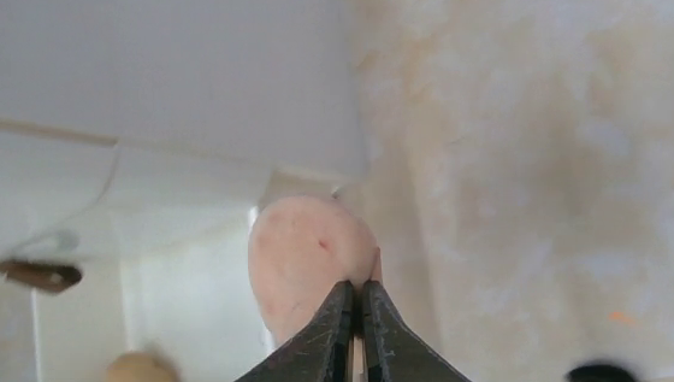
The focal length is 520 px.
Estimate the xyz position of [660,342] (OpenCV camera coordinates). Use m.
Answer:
(0.137, 0.064, 0.206)

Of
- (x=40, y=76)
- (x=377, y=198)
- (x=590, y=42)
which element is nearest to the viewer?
(x=40, y=76)

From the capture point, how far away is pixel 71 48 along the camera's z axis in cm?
18.1

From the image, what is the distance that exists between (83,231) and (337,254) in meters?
0.14

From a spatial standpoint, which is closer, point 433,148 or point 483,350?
point 483,350

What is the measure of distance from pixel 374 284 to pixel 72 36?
0.436 feet

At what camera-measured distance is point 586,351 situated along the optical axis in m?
0.22

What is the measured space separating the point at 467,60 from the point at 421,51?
0.03 m

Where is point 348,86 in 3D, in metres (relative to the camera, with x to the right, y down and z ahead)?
(0.008, -0.062, 0.315)

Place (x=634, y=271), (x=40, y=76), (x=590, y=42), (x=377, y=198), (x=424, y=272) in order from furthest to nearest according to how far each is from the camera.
(x=377, y=198), (x=424, y=272), (x=590, y=42), (x=634, y=271), (x=40, y=76)

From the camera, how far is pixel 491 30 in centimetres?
26.7

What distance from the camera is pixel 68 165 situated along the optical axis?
0.18m

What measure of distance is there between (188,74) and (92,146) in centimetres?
5.5

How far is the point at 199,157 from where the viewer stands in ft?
0.71

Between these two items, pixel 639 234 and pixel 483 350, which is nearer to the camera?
pixel 639 234

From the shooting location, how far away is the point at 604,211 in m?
0.23

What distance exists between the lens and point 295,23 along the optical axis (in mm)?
288

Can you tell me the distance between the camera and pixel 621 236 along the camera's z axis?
22.0cm

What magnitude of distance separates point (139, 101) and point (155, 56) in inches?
0.88

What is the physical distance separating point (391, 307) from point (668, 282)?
155 millimetres

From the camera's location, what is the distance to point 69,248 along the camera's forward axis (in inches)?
10.44

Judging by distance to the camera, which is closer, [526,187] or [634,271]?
[634,271]

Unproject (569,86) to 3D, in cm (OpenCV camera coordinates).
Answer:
(11.0, -4.9, 24.0)
